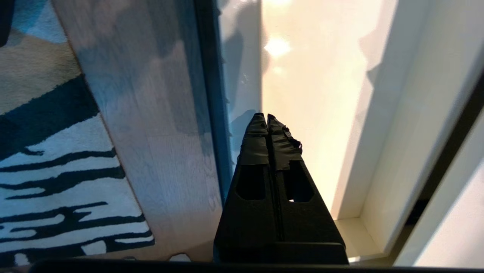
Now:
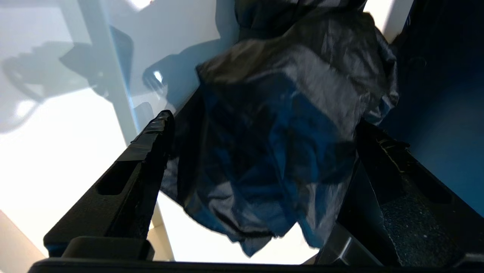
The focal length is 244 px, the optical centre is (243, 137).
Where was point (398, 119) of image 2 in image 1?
out of view
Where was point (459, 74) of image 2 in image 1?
out of view
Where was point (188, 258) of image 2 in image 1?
[429, 259]
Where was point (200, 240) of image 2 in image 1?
[453, 245]
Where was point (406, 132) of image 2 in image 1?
out of view
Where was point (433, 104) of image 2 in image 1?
out of view
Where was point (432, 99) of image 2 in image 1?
out of view
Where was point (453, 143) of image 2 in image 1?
out of view
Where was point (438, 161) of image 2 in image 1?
out of view
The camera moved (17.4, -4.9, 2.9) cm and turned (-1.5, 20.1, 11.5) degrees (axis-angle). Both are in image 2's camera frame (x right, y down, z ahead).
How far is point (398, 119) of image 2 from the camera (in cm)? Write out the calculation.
Match in image 1: out of view, so can't triangulate
Depth by eye: about 39.9 cm
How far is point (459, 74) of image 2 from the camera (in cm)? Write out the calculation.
Match in image 1: out of view, so can't triangulate
Depth by eye: about 32.1 cm
